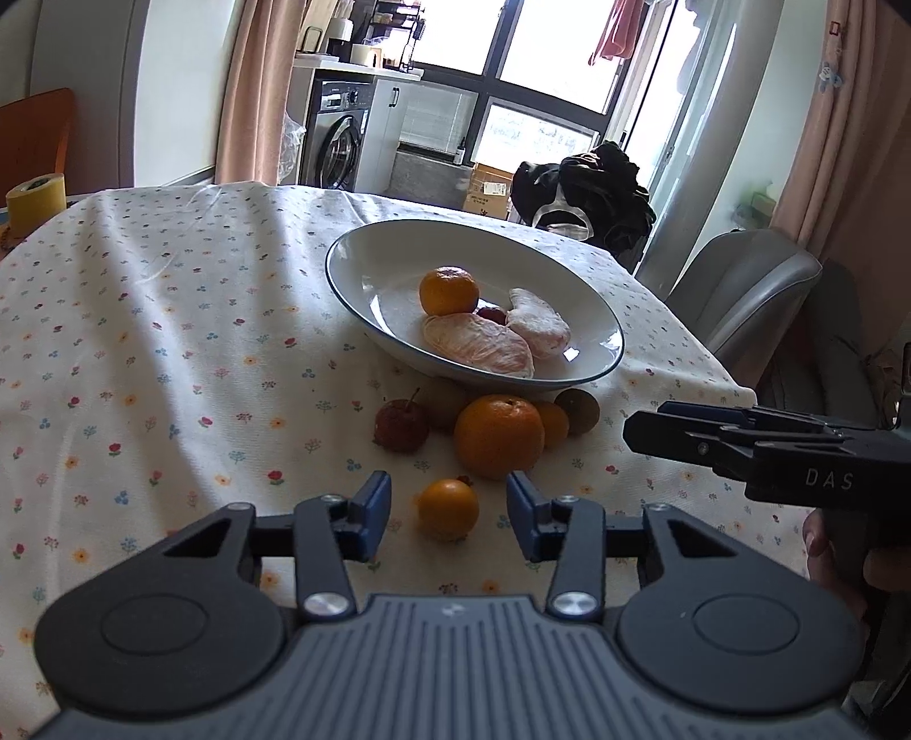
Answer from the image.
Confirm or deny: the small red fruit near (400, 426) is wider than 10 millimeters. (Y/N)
Y
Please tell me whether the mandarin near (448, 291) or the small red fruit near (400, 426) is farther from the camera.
the mandarin
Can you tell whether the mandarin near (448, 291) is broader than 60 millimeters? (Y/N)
N
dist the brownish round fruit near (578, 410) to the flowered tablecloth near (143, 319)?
261 millimeters
